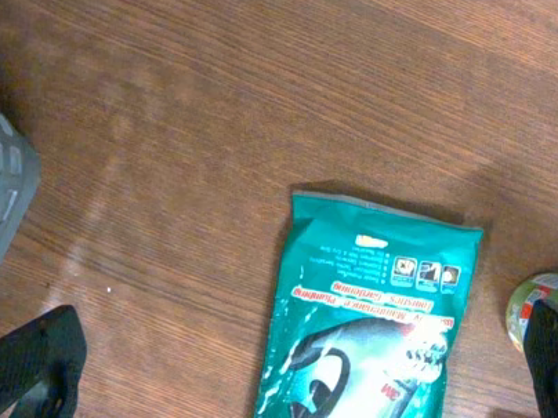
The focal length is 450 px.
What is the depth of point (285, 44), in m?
0.348
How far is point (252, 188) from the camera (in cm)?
33.7
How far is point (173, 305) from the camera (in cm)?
32.6
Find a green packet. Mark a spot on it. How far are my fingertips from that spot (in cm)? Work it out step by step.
Where the fingertips would meet: at (303, 328), depth ≈ 9.5 cm
Green packet: at (379, 261), depth ≈ 31.2 cm
Forward = object depth − fingertip depth = 31.2 − 9.5 = 21.7 cm
Right of the fingertips ≈ 5.0 cm
Down from the fingertips ≈ 3.0 cm
Straight-line distance = √(forward² + right² + down²) = √(21.7² + 5.0² + 3.0²) = 22.5 cm
